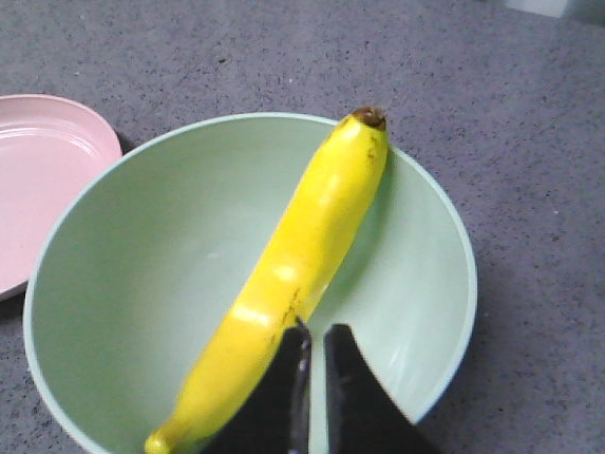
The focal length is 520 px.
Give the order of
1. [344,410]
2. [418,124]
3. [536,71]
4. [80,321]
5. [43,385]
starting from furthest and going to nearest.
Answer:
[536,71]
[418,124]
[80,321]
[43,385]
[344,410]

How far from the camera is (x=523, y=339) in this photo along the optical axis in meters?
0.305

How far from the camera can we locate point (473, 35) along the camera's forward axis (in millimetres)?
497

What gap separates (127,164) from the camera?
275mm

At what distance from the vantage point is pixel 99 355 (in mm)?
249

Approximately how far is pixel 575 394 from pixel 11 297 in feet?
1.126

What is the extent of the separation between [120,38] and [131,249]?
1.018ft

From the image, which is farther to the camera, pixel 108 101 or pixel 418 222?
pixel 108 101

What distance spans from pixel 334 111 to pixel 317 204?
0.199m

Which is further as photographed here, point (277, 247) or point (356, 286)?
point (356, 286)

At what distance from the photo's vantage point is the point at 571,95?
0.439 metres

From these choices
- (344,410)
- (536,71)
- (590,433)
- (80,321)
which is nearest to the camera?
(344,410)

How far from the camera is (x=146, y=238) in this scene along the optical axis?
294 mm

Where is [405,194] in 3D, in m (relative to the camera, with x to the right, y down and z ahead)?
(0.054, -0.017, 0.271)

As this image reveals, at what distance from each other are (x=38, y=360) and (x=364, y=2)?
1.535 feet

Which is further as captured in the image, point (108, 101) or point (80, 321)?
point (108, 101)

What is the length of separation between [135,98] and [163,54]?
0.218 feet

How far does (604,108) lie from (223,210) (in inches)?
12.99

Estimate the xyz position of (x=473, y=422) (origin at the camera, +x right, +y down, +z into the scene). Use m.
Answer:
(0.091, 0.104, 0.277)

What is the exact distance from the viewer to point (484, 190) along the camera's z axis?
0.378 meters

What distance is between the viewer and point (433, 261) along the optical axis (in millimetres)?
257

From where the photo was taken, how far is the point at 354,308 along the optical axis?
296 mm

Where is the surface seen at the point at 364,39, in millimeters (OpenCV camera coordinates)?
(60, -181, 499)
